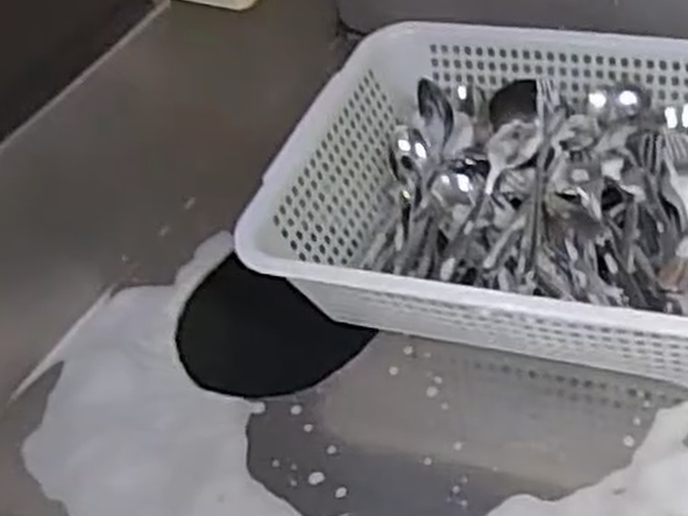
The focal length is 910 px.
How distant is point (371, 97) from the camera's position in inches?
32.40

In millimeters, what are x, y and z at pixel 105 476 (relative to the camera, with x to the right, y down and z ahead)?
(-169, 157, 716)

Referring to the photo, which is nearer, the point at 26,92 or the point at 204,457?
the point at 204,457

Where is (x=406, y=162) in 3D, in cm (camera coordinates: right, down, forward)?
(5.4, -8.1, 76.8)

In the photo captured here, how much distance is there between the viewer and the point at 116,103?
809 mm

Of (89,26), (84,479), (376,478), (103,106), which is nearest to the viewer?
(376,478)

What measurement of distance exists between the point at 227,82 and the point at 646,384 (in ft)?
1.71

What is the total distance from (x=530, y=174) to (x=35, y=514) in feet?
1.44

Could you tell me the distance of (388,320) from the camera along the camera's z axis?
70.2 centimetres

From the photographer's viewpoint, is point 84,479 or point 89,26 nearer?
point 84,479

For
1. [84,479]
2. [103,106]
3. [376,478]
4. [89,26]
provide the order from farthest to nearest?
[89,26] → [103,106] → [84,479] → [376,478]

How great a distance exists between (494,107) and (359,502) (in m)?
0.36

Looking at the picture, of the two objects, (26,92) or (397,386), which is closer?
(397,386)

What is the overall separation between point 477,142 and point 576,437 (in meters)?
0.26

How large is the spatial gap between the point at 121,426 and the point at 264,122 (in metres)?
0.38

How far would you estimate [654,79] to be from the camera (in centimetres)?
74.5

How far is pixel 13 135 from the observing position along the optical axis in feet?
2.49

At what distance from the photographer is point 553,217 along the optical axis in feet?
2.24

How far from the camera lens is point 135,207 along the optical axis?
2.770 feet

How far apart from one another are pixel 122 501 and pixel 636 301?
0.39 metres

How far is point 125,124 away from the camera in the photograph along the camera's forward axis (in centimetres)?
82.2

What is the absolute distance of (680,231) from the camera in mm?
649

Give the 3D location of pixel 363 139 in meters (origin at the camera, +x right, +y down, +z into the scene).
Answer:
(0.018, -0.106, 0.809)
